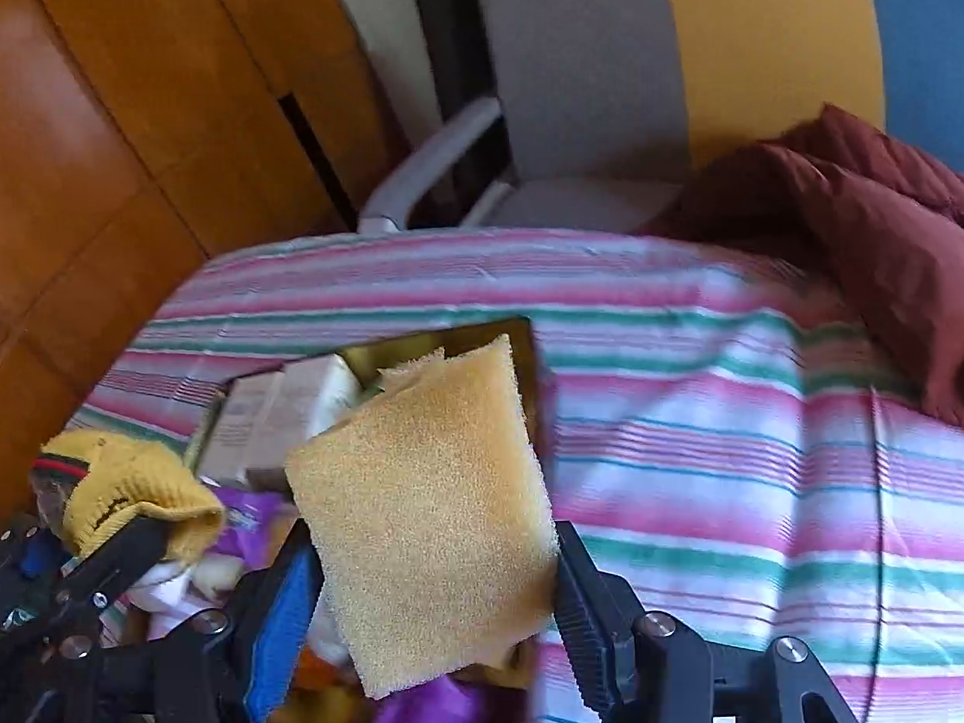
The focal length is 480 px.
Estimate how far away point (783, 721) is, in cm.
4.5
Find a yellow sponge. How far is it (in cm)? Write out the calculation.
Location: (426, 504)
Edges: (316, 547), (546, 490)
Apparent span = √((546 - 316)² + (547 - 490)²) = 237 px
Actual span ≈ 5.6 cm
Depth = focal length · actual span / apparent span = 480 · 5.6 / 237 = 11.3 cm
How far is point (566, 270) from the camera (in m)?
0.401
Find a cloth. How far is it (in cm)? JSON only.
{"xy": [131, 490], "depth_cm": 15.4}
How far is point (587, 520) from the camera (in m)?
0.259
